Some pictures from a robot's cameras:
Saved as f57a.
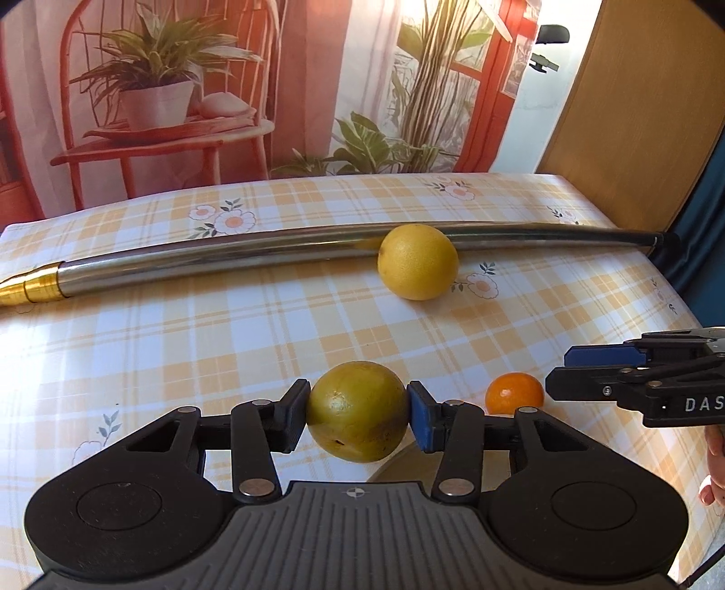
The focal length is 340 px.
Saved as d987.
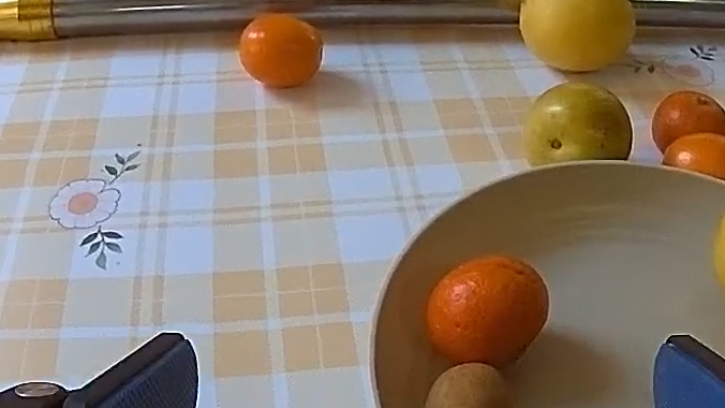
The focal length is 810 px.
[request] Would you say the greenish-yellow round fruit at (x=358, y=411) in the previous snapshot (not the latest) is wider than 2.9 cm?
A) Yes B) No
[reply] A
